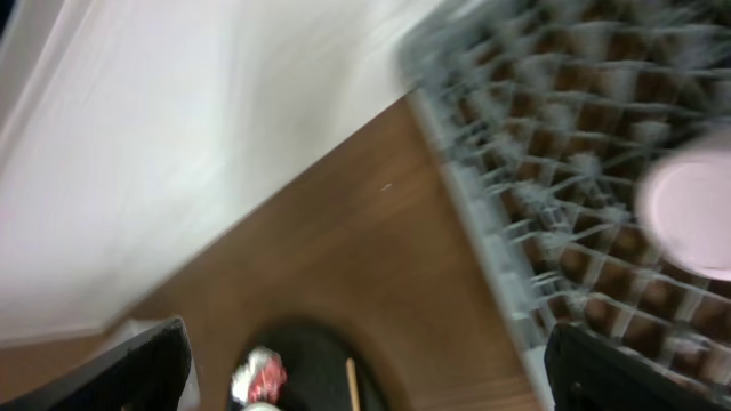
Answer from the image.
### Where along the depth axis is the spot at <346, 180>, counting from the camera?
From where the picture was taken, the spot at <346, 180> is about 593 mm away.

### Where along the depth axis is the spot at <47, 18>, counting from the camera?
From where the picture was taken, the spot at <47, 18> is about 295 mm away.

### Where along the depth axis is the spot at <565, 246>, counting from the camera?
From where the picture was taken, the spot at <565, 246> is about 393 mm away.

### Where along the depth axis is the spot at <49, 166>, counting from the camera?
From where the picture was taken, the spot at <49, 166> is about 437 mm away.

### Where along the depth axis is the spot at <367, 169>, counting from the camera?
From where the picture was taken, the spot at <367, 169> is about 573 mm away.

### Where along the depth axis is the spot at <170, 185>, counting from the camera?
From where the picture was taken, the spot at <170, 185> is about 552 mm away.

